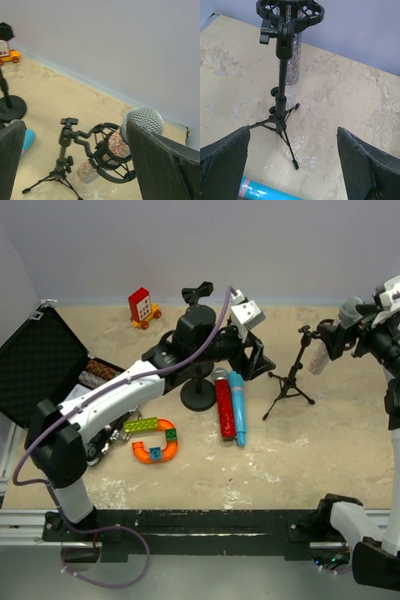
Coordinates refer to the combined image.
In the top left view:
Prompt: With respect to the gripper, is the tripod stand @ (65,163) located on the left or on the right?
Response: left

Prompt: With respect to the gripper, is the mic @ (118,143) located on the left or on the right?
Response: right

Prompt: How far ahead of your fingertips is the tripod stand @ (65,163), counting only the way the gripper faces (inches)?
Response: 3.3 in

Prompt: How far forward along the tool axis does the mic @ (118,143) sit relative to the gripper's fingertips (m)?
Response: 0.047 m

